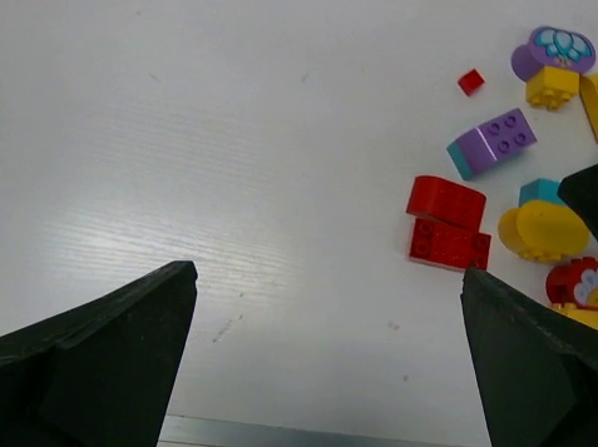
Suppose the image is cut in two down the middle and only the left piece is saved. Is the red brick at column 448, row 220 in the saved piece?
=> no
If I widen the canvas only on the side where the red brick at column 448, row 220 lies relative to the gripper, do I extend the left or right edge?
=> right
